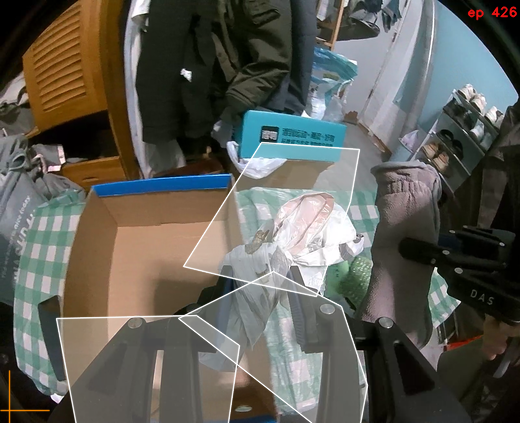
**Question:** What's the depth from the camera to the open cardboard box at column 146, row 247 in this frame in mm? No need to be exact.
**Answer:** 298 mm

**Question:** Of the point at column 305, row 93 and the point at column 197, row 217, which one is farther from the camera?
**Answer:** the point at column 305, row 93

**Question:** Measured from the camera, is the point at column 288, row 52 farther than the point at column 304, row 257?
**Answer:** yes

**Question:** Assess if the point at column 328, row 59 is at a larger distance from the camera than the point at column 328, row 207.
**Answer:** yes

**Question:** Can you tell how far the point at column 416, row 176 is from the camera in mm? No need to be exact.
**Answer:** 137 mm

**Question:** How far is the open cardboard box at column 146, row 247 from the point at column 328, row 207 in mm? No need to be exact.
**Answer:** 295 mm

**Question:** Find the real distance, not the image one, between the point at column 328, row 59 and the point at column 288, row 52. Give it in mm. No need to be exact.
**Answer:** 167 mm

